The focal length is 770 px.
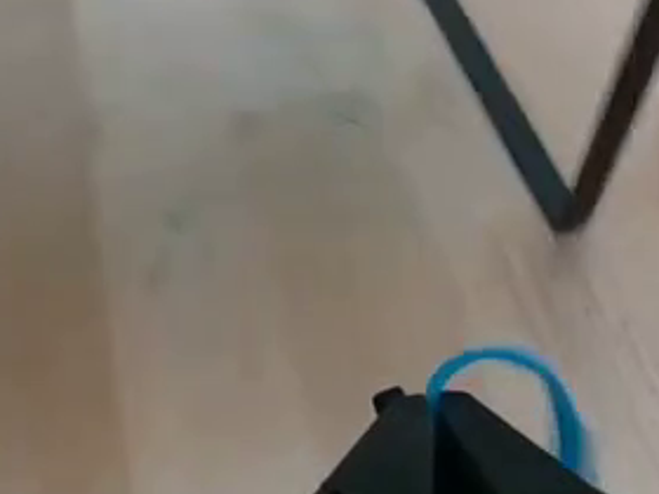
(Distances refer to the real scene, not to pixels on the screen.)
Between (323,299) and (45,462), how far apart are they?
8.4 cm

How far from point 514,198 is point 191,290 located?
0.330ft

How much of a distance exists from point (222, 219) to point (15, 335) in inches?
2.64

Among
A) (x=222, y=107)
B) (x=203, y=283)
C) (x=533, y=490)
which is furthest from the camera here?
(x=222, y=107)

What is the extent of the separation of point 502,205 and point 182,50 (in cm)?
12.8

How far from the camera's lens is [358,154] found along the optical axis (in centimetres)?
24.4

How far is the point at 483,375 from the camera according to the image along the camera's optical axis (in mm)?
198

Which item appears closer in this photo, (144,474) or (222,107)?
(144,474)

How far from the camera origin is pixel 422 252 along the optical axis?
0.221m

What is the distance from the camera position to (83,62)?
274mm

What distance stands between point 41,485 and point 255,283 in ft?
0.252

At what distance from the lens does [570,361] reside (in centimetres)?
19.9

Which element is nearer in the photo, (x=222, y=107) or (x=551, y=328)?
(x=551, y=328)

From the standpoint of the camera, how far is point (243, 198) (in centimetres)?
23.5

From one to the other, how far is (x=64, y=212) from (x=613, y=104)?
6.33 inches

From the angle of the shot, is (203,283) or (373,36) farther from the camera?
(373,36)

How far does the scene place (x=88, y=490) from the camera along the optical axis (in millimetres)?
186

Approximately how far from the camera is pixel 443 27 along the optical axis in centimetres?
27.6

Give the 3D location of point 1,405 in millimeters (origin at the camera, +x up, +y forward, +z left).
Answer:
(-42, 200, 87)

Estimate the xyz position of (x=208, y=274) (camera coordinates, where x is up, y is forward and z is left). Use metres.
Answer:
(-0.008, 0.221, 0.035)

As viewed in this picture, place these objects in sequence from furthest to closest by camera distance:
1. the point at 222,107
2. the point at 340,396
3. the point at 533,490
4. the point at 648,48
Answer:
the point at 222,107 → the point at 340,396 → the point at 648,48 → the point at 533,490

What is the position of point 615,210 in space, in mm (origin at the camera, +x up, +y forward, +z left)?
(11, 227, -86)

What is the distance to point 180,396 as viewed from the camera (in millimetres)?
199
